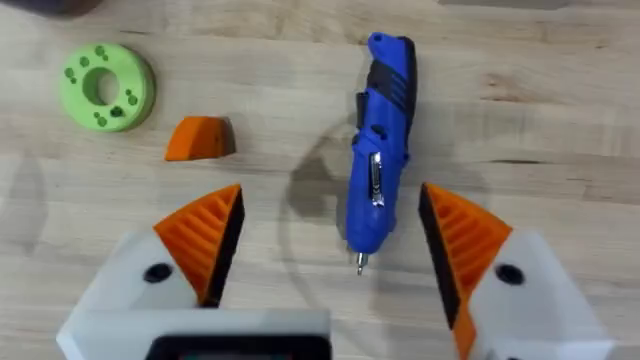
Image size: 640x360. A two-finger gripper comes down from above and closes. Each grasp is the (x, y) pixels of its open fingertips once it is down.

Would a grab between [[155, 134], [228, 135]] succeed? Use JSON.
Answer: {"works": true}

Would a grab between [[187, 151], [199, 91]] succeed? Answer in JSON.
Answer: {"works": false, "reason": "finger_hits_object"}

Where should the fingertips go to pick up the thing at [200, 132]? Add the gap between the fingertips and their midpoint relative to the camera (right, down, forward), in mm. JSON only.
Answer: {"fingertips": [[189, 99], [199, 182]], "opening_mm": 73, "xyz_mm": [-114, -29, 320]}

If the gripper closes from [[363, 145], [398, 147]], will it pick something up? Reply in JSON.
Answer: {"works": false, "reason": "too_narrow"}

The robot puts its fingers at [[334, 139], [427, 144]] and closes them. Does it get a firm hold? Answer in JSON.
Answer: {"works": true}

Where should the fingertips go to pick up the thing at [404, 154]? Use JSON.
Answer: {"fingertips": [[341, 143], [420, 150]]}

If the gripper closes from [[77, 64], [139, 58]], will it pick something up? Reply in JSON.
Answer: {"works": false, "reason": "too_narrow"}

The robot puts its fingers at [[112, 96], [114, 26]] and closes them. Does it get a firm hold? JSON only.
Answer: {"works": true}

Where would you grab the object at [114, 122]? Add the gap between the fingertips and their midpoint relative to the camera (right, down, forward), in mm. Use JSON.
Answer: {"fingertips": [[103, 141], [111, 92]], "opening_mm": 50, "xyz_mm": [-223, -59, 376]}

